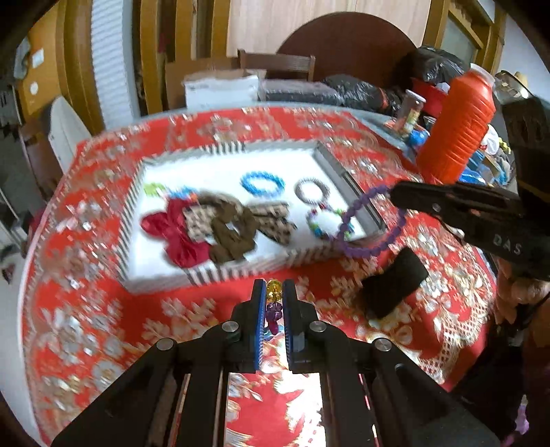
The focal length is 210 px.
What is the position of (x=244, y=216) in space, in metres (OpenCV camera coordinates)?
(-0.037, -0.017, 0.251)

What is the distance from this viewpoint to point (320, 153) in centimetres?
38.1

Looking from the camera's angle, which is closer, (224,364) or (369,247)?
(224,364)

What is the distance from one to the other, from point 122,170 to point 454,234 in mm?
691

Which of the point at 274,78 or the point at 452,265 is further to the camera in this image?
the point at 274,78

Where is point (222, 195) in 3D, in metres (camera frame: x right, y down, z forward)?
(-0.066, -0.045, 0.257)

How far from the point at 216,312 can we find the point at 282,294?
12.5cm

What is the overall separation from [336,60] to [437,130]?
96.3 centimetres

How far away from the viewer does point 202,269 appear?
0.189 metres

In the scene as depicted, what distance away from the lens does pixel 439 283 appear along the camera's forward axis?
0.818 feet

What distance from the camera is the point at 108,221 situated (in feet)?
0.832

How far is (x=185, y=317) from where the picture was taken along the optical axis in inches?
7.61

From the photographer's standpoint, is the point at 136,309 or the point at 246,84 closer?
the point at 136,309

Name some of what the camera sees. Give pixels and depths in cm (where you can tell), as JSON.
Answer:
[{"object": "purple bead bracelet", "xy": [371, 251]}, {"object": "white tray", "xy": [165, 275], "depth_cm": 17.9}, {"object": "red bow", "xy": [179, 234], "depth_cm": 22.9}, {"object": "grey ring bracelet", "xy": [313, 191]}, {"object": "orange bottle", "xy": [457, 127]}, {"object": "blue bracelet", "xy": [263, 184]}]

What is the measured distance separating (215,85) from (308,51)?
71.7 cm

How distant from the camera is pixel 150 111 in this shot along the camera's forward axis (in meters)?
0.845

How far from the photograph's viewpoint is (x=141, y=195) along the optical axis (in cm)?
27.7

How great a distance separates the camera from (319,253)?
23.6 centimetres
